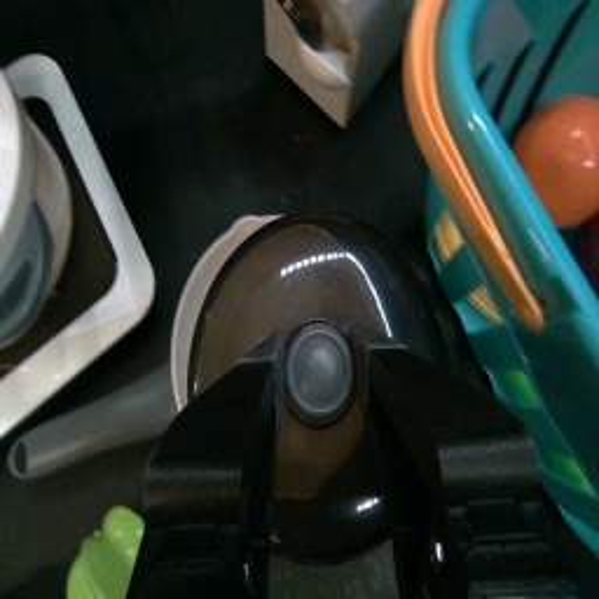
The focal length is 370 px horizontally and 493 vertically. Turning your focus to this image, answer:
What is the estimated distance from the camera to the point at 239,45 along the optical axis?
11.70 inches

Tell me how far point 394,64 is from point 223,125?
5.66 inches

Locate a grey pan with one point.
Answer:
(207, 277)

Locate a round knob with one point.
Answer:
(317, 368)

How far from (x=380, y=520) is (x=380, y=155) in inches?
8.33

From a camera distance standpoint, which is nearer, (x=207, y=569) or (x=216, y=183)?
(x=207, y=569)

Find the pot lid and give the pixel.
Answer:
(326, 277)

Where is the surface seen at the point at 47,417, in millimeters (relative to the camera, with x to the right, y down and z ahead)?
(-155, 54, 224)

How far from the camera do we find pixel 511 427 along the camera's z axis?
0.07 metres

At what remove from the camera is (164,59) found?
0.29 m

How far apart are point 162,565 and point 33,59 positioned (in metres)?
0.31

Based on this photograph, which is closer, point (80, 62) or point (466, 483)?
point (466, 483)

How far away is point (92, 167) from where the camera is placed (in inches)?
9.71

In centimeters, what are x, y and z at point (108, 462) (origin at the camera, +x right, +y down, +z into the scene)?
(-11.8, 7.5, 22.5)

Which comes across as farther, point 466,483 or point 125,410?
point 125,410

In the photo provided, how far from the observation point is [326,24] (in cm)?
22.1

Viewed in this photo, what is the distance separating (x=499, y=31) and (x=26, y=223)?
9.43 inches

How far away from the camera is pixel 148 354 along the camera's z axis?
239mm

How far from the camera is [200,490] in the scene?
70 mm

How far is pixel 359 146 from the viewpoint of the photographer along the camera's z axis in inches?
11.08
